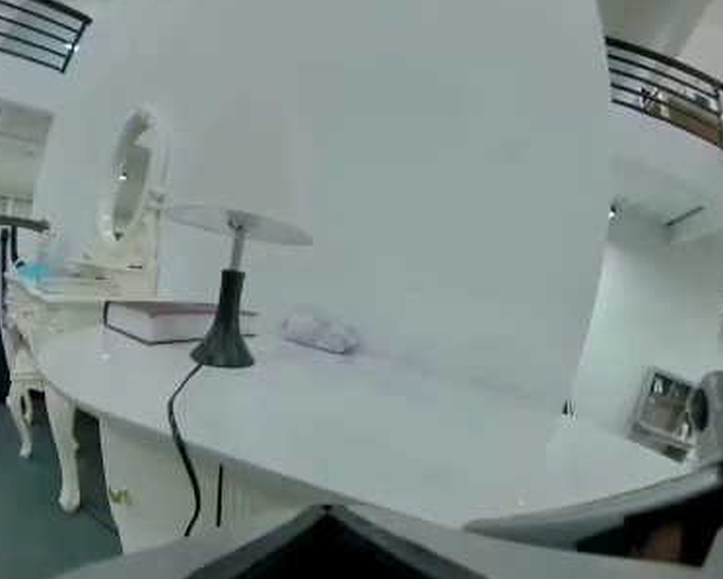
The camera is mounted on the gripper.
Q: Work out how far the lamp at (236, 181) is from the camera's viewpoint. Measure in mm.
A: It's roughly 906 mm from the lens.
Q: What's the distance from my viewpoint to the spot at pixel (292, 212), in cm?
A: The spot at pixel (292, 212) sits about 82.6 cm away.
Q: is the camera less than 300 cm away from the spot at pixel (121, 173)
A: Yes.
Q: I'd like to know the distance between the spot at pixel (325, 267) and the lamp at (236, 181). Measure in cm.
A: 44.3 cm
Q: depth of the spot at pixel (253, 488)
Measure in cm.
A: Maybe 28.9 cm.
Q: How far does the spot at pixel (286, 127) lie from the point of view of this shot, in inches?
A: Approximately 33.9 in.
